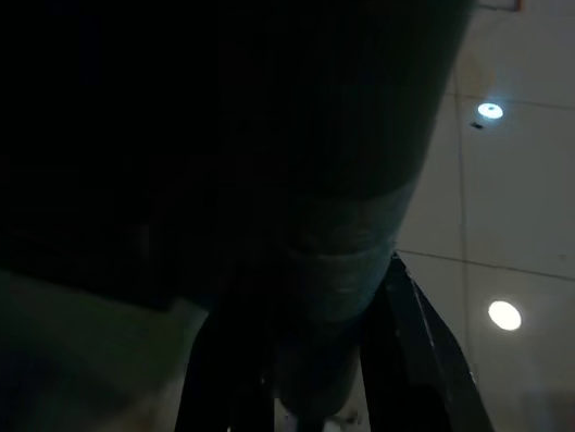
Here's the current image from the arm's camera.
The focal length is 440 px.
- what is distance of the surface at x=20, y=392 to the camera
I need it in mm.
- Roughly 780 millimeters from the viewpoint.
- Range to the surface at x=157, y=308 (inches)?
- Roughly 33.3 inches.
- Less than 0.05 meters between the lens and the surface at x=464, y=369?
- No.
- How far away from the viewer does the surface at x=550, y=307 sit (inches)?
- 32.5 inches from the camera.
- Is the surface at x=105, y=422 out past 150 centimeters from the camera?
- No.
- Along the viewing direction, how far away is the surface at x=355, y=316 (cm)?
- Close to 7.7 centimeters.
